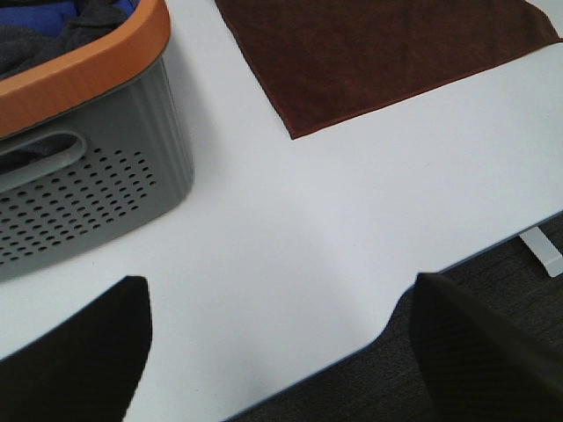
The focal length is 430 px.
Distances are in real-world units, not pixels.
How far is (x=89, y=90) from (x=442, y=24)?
0.43m

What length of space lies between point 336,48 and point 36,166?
13.39 inches

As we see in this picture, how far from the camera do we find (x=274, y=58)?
48.1 cm

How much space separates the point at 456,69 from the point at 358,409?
31.76 inches

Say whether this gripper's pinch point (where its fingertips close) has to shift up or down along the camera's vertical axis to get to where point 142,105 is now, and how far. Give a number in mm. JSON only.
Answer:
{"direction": "up", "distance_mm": 86}

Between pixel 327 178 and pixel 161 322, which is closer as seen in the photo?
pixel 161 322

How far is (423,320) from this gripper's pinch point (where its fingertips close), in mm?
38

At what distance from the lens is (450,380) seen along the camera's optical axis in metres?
0.10

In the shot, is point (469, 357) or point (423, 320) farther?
point (423, 320)

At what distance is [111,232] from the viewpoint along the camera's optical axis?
1.184 feet

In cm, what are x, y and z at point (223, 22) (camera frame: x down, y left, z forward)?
(-19.9, 6.7, 51.2)

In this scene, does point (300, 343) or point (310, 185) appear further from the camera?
point (310, 185)

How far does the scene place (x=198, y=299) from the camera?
1.147 ft

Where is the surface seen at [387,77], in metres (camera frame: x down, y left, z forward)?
(-0.122, -0.115, 0.466)

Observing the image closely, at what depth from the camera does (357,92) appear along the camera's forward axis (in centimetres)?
45.6

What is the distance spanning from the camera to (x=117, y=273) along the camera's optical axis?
361 millimetres

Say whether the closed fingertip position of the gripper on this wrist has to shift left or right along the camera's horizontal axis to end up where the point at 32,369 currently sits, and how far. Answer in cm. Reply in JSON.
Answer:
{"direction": "left", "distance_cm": 4.1}

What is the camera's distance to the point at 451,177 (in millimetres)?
406

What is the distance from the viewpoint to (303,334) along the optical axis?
1.101ft

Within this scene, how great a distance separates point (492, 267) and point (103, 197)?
3.541ft

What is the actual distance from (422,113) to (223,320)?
0.28m

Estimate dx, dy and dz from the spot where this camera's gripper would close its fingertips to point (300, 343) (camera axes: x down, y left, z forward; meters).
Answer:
(0.084, -0.016, 0.211)

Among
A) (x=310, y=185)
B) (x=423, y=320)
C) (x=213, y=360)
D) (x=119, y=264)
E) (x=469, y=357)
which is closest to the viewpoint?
(x=469, y=357)

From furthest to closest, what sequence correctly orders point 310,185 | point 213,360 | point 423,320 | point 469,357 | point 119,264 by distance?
point 310,185, point 119,264, point 213,360, point 423,320, point 469,357

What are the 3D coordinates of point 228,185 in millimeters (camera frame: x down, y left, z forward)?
(-6, 48, 402)

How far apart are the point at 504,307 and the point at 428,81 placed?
84.0 cm

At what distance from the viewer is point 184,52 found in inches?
19.23
